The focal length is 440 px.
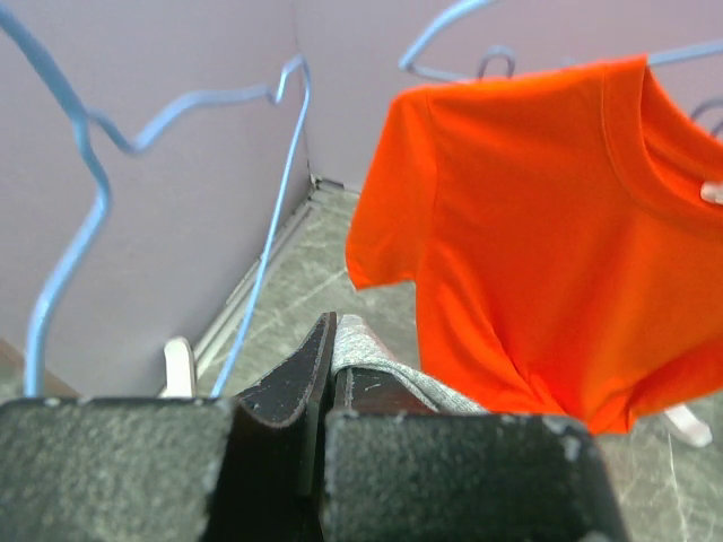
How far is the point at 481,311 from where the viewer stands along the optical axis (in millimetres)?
473

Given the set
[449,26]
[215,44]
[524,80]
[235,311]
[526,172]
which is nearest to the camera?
[524,80]

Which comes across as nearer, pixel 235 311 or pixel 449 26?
pixel 449 26

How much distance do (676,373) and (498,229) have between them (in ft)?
0.892

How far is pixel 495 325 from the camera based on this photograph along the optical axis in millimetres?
486

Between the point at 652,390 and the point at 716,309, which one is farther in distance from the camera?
the point at 652,390

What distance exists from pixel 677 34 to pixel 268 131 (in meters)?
0.481

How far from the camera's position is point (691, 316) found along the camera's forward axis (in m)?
0.381

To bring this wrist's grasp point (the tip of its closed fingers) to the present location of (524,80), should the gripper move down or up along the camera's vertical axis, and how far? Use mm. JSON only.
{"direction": "up", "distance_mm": 143}

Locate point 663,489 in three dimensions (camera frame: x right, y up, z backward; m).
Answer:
(0.357, -0.253, -0.513)

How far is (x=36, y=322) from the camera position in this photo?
0.379 m

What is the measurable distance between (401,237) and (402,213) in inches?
1.16

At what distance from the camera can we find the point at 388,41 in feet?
1.820

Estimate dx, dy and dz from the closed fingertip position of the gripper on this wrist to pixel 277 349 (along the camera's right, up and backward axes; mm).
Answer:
(-107, -86, -455)

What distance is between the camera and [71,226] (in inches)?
14.96

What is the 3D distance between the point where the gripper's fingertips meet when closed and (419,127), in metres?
0.231

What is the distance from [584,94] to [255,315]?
494 mm

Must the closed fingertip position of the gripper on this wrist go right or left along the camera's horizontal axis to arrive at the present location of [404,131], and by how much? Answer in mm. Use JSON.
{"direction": "right", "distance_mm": 41}

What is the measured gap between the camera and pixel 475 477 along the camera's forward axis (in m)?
0.030

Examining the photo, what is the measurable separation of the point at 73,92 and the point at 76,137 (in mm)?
35

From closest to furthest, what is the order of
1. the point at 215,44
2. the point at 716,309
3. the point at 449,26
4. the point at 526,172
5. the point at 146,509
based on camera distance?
the point at 146,509 < the point at 526,172 < the point at 716,309 < the point at 215,44 < the point at 449,26

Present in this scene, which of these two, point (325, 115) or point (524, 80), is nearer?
point (524, 80)

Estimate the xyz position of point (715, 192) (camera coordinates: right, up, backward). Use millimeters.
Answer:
(238, 55, -293)

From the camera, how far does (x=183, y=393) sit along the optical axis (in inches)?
21.54

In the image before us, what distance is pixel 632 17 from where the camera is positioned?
43.4cm

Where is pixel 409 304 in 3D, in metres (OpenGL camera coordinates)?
(0.072, -0.045, -0.649)

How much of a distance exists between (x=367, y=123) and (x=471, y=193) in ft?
1.176
